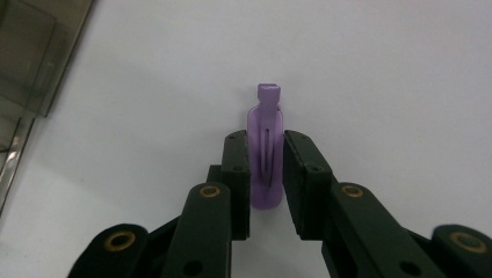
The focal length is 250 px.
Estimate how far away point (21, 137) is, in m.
0.118
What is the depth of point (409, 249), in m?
0.051
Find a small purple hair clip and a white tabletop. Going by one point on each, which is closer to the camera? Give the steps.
Small purple hair clip: at (265, 114), depth: about 8.8 cm
White tabletop: at (376, 70), depth: about 10.9 cm
Depths: 8.8 < 10.9
Answer: small purple hair clip
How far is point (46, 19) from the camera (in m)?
0.114
